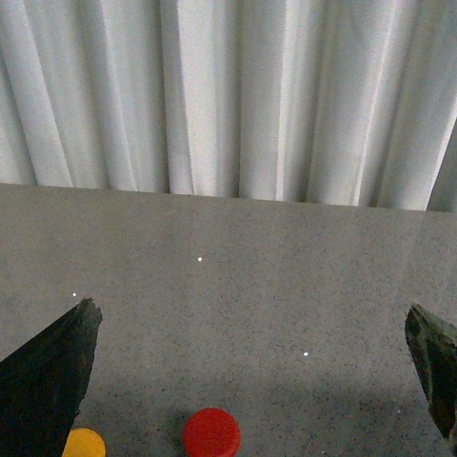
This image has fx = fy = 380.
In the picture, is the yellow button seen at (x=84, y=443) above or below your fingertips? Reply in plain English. The yellow button seen at (x=84, y=443) appears below the fingertips in the picture.
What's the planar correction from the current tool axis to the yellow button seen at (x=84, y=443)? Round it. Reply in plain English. In the end effector's frame, pointing the fingers straight at the yellow button seen at (x=84, y=443) calls for a shift of 9 centimetres to the left and 17 centimetres down.
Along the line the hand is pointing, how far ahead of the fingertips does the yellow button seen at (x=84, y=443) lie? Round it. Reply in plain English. The along-axis distance from the fingertips to the yellow button seen at (x=84, y=443) works out to 7 centimetres.
